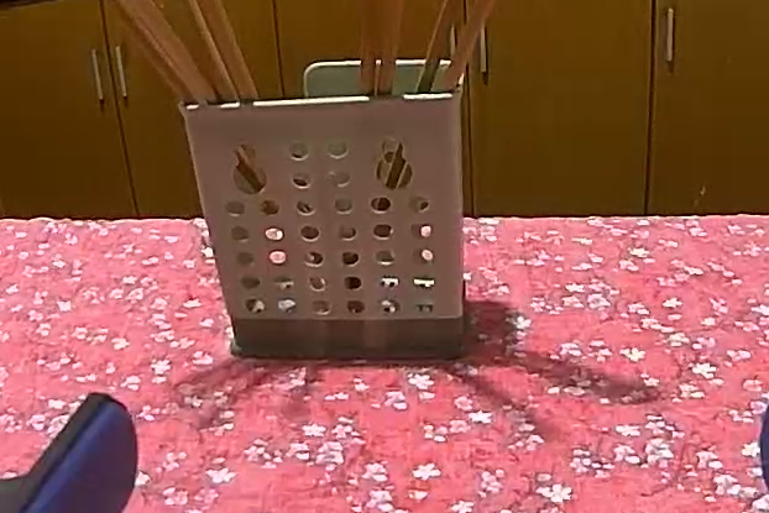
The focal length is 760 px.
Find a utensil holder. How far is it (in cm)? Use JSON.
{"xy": [333, 202], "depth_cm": 35.4}
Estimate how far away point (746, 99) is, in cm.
151.9
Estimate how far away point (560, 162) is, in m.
1.57
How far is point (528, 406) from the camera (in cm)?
34.8
